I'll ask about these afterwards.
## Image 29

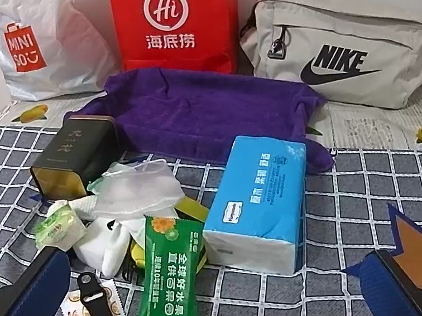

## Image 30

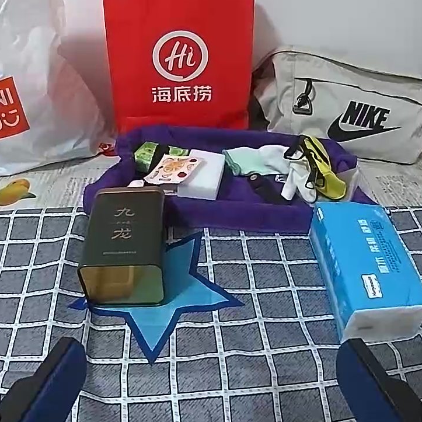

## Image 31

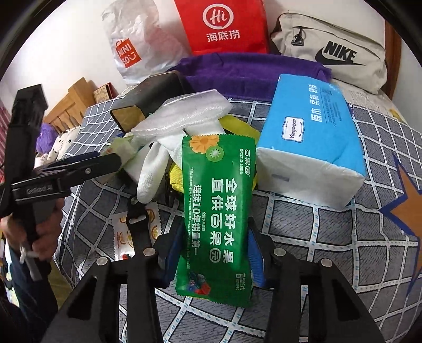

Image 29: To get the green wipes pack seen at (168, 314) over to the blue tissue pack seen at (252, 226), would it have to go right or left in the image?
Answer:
right
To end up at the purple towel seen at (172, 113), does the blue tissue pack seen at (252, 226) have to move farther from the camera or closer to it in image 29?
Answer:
farther
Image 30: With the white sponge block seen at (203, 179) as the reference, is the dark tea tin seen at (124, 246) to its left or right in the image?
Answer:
left
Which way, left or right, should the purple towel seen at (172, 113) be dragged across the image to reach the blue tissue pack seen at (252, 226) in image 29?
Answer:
right
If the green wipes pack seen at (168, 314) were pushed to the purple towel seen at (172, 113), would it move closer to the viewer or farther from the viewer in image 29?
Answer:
farther
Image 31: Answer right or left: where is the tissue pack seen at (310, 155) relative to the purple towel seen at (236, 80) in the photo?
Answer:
right
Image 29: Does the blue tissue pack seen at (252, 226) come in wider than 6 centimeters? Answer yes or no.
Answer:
yes
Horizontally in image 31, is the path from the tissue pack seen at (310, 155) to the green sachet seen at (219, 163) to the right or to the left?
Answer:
left
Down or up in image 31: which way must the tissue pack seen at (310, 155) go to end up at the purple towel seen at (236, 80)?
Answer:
up
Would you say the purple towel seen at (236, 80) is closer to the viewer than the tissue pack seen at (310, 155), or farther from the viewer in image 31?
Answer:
farther
